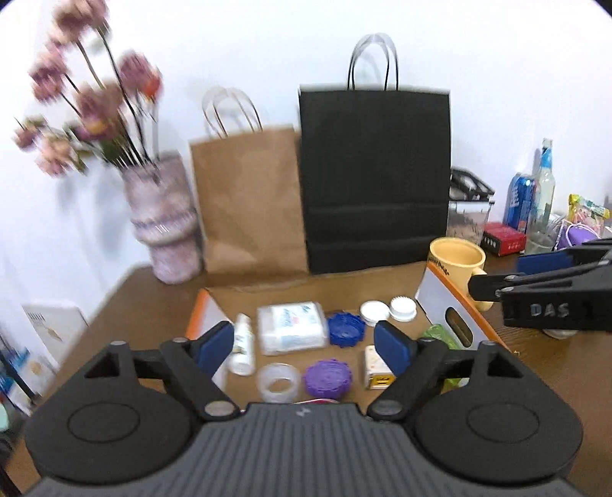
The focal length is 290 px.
If the small white bottle at pixel 243,344 were picked up and set down at the blue lid at pixel 346,329, it would have traveled across the image to the right.
The horizontal direction the cardboard box at pixel 459,306 must move in the image to reach the small white bottle at pixel 243,344 is left.
Left/right direction to push the wrapped packet at pixel 293,333 to the cardboard box at pixel 459,306: right.
